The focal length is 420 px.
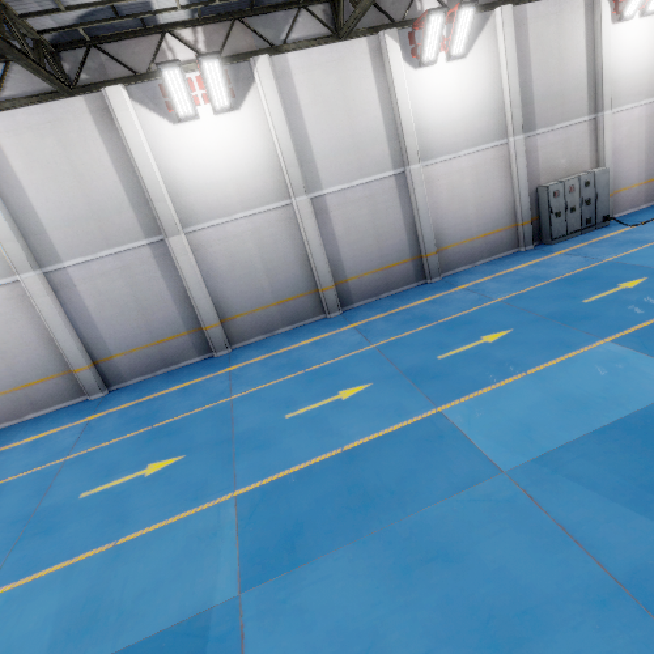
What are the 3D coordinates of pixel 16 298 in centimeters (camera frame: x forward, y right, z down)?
(1279, -877, -78)

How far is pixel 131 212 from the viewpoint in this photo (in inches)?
504

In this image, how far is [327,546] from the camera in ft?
18.8

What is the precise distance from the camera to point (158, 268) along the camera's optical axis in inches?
526

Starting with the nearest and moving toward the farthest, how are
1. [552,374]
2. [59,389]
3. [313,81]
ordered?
[552,374], [313,81], [59,389]

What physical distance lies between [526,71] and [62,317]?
17.0m

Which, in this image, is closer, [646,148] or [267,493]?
[267,493]

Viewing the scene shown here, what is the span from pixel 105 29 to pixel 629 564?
1511cm

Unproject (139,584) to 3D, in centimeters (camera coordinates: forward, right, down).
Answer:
(616, -266, 369)

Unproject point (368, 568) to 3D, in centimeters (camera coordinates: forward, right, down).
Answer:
(522, 54, 307)

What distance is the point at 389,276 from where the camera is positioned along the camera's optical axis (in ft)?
49.5

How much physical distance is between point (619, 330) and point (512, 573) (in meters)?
6.48

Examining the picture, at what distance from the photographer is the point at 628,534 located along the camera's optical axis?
4.53 metres

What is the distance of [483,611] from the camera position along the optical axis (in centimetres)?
429

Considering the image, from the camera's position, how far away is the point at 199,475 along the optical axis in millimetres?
8221

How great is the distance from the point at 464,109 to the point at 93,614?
1599cm

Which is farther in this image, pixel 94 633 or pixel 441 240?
pixel 441 240

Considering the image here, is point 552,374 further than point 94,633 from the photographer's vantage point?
Yes

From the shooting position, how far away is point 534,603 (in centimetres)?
419

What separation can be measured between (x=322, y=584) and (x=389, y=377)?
5.09m

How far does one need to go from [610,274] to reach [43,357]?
1694 centimetres

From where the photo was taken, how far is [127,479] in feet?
29.0

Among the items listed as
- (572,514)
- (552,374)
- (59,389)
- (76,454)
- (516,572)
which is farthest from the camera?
(59,389)
